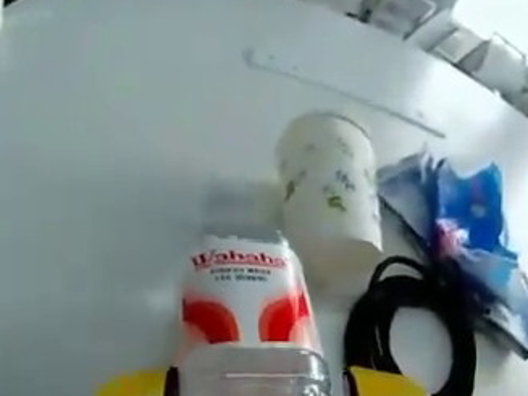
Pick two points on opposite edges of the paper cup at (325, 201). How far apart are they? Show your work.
Physical span: about 5.4 cm
Edges: (281, 205), (377, 197)
Apparent span = sqrt((377 - 281)^2 + (205 - 197)^2) = 96 px
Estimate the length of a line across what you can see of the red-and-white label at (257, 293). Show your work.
Physical span: about 4.6 cm
Edges: (183, 298), (305, 291)
Apparent span = sqrt((305 - 183)^2 + (298 - 291)^2) = 122 px
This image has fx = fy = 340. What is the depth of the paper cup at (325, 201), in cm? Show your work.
Depth = focal length * physical span / apparent span = 340 * 5.4 / 96 = 19.1 cm
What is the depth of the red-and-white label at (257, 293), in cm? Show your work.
Depth = focal length * physical span / apparent span = 340 * 4.6 / 122 = 12.8 cm
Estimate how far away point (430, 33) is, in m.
1.316
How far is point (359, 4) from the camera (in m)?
2.496
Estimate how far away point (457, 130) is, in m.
0.469
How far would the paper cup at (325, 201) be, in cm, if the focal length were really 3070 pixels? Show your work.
Depth = focal length * physical span / apparent span = 3070 * 5.4 / 96 = 172.7 cm
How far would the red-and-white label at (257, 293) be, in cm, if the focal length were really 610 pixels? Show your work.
Depth = focal length * physical span / apparent span = 610 * 4.6 / 122 = 23.0 cm
